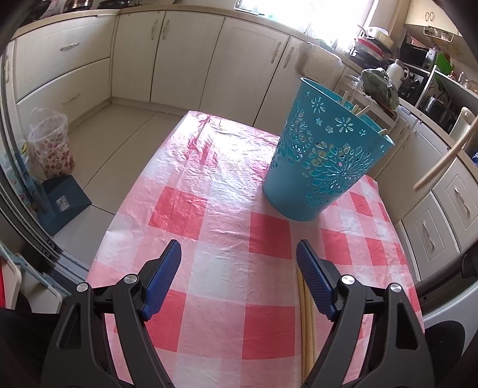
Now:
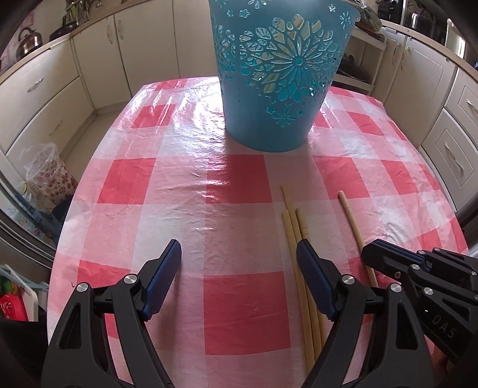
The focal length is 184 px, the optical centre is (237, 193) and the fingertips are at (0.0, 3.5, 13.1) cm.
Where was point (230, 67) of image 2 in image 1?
[296, 156]
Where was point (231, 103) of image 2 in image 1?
[281, 178]
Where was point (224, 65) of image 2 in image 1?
[291, 152]
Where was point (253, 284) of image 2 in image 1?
[277, 312]
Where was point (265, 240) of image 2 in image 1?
[285, 284]
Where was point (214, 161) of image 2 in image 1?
[254, 218]
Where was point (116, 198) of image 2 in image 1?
[169, 227]
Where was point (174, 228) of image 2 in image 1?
[224, 266]
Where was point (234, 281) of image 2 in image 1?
[266, 309]
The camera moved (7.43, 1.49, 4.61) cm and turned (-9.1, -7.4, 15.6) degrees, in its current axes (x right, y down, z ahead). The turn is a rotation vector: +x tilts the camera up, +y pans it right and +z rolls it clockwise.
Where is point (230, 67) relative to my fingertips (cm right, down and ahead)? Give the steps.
Match in image 1: (296, 156)
Lens distortion: large, but it has little effect on this depth
With the camera's turn undone = (296, 156) rotated by (9.1, 7.4, -15.6) degrees = (309, 102)
Parallax in x = 309 - 230 = 79 px
Pixels from centre = 309 - 237 = 72 px
Depth = (focal length * move right - pixels from centre * move ahead) / parallax = (184 * 7.43 - 72 * 4.61) / 79 = (1367.12 - 331.92) / 79 = 1035.2 / 79 = 13.1 cm
Right of the camera: about -0.6 cm
Down from the camera: about -10.9 cm
Offset = (right, down, depth) - fingertips = (-0.6, -10.9, 13.1) - (0.0, 3.5, 13.1) = (-0.6, -14.4, 0.0) cm
Would closing now pinch that exact spot? no
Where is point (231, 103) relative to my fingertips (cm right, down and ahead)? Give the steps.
Match in image 1: (281, 178)
Lens distortion: small
With the camera's turn undone = (281, 178) rotated by (9.1, 7.4, -15.6) degrees = (298, 131)
Parallax in x = 298 - 231 = 67 px
Pixels from centre = 298 - 237 = 61 px
Depth = (focal length * move right - pixels from centre * move ahead) / parallax = (184 * 7.43 - 61 * 4.61) / 67 = (1367.12 - 281.21) / 67 = 1085.91 / 67 = 16.2 cm
Right of the camera: about -0.6 cm
Down from the camera: about -8.6 cm
Offset = (right, down, depth) - fingertips = (-0.6, -8.6, 16.2) - (0.0, 3.5, 13.1) = (-0.6, -12.1, 3.1) cm
Would closing now pinch that exact spot? no
